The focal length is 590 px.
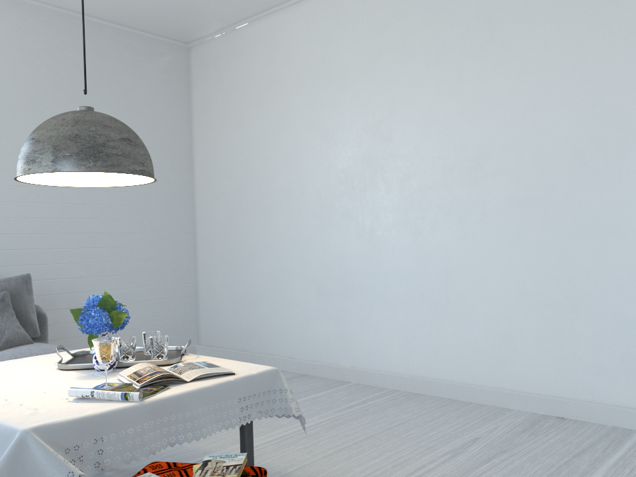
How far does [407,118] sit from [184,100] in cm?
307

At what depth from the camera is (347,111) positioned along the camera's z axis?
17.7ft

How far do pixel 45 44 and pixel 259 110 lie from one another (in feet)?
7.06

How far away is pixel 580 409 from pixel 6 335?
4.26m

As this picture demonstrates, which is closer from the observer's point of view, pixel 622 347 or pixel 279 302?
pixel 622 347

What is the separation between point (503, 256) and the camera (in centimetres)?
442

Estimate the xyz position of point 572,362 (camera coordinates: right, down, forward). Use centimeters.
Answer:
(177, 87, 411)

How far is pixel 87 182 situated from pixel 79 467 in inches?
58.5

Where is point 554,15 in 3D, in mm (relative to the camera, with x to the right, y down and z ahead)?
(1661, -1563, 4167)

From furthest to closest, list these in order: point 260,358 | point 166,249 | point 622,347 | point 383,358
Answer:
point 166,249
point 260,358
point 383,358
point 622,347

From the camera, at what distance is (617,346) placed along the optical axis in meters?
3.91

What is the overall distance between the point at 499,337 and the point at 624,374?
87 centimetres

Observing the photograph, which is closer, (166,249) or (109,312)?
(109,312)

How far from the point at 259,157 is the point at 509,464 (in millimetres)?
3968

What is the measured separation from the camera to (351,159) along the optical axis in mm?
5373

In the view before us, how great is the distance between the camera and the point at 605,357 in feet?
13.0

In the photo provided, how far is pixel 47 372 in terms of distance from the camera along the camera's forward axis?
2.68 metres

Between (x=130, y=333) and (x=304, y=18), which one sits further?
(x=130, y=333)

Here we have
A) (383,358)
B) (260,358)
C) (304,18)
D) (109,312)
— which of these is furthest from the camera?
(260,358)

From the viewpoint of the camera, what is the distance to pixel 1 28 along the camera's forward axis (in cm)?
539

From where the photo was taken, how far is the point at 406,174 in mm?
4986

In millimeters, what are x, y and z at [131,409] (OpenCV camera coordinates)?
(-657, 601, 2047)

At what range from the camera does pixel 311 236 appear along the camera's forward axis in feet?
18.7
